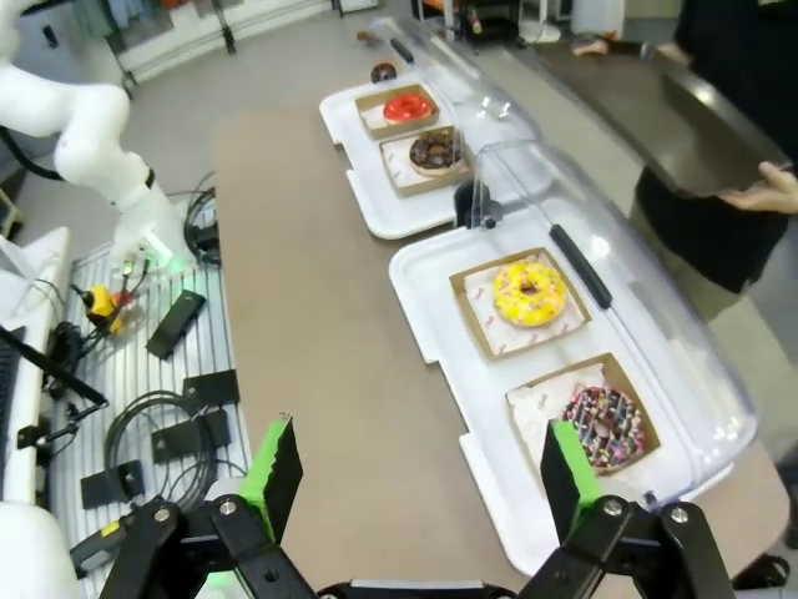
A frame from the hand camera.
(1) If I exchange the positions of the yellow sprinkled donut seen at column 530, row 292 and the red glazed donut seen at column 408, row 106, which way does the red glazed donut seen at column 408, row 106 travel in this photo, right or left?
Solution: right
(2) If the robot kept only the right half of the image, would the yellow sprinkled donut seen at column 530, row 292 still be visible?
Solution: yes
(3) If the robot must leave behind whichever item appears nearer the bottom of the photo, which of the chocolate donut seen at column 437, row 152 or the yellow sprinkled donut seen at column 530, row 292 does it take?
Solution: the chocolate donut
